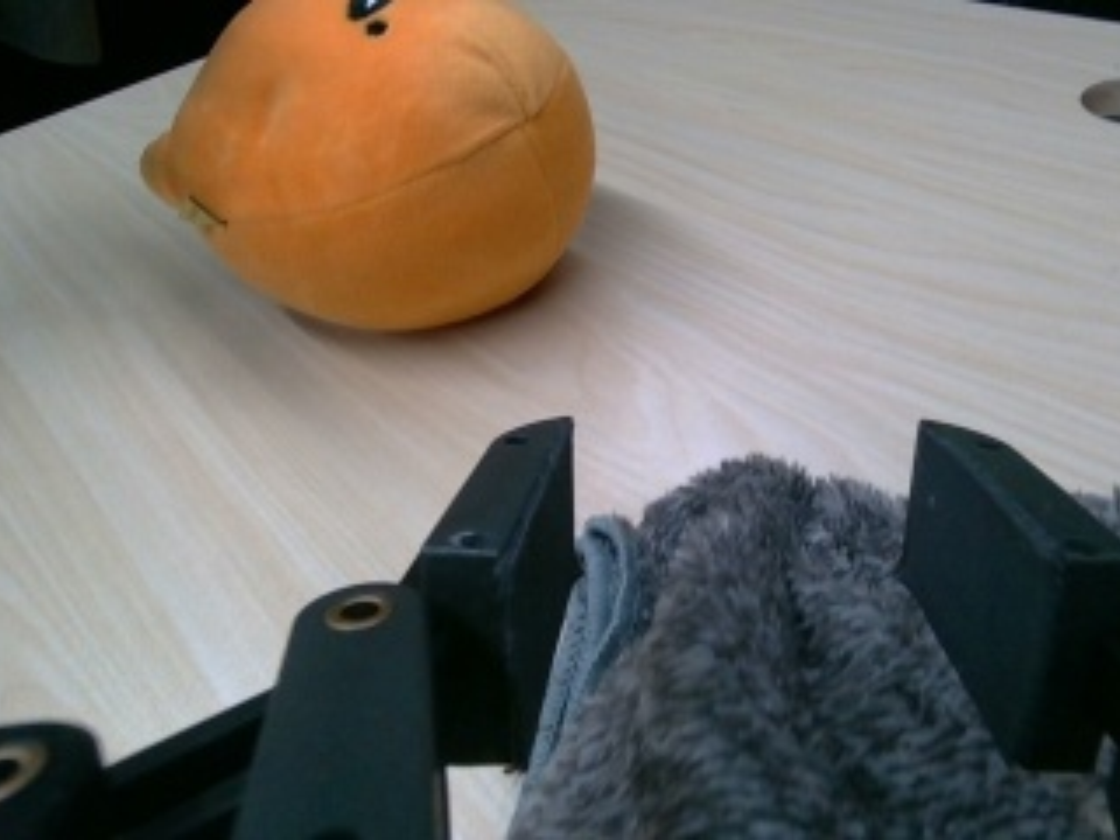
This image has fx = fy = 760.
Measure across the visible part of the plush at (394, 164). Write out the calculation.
True size ≈ 15.2 cm
Edges: (141, 164), (593, 164)
Apparent size = 593 − 141 = 452 px
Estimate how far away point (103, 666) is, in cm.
19.6
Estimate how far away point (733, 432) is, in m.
0.227
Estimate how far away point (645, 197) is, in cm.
32.9
